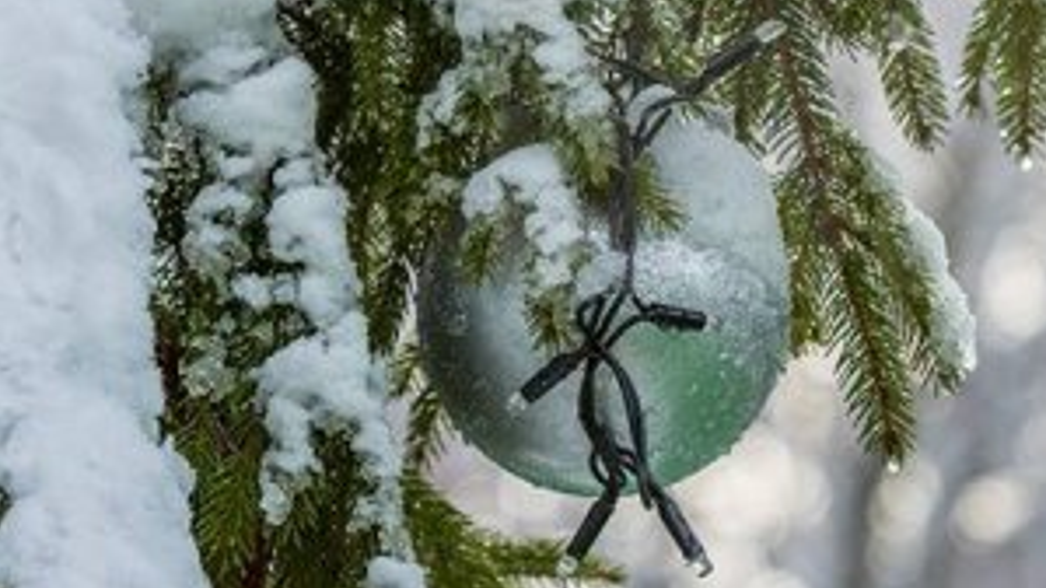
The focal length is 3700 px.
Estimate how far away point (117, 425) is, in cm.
74.6
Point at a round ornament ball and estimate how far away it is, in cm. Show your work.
Location: (652, 355)
Edges: (456, 425), (781, 243)
Span in the image = sqrt((781 - 456)**2 + (425 - 243)**2) = 372 px
Actual span ~ 8.0 cm
Depth = focal length * actual span / span in the image = 3700 * 8.0 / 372 = 79.6 cm
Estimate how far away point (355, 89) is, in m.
0.81
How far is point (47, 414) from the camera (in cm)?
74.0
